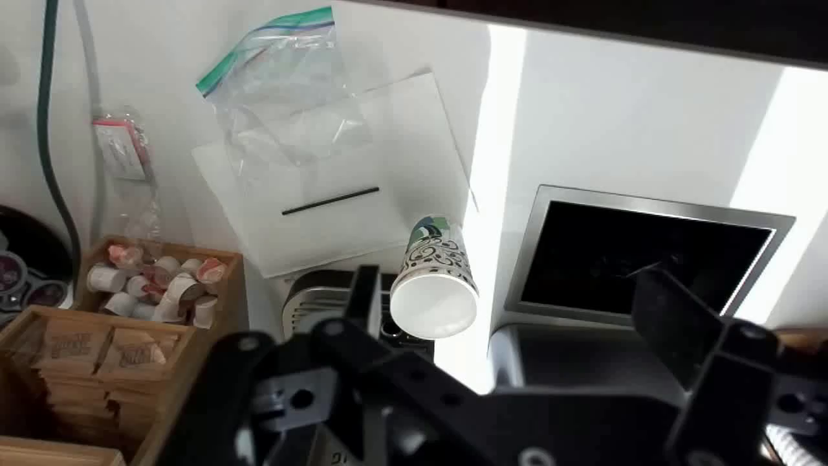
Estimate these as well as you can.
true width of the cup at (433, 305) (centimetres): 7.1
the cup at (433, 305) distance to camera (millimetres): 442
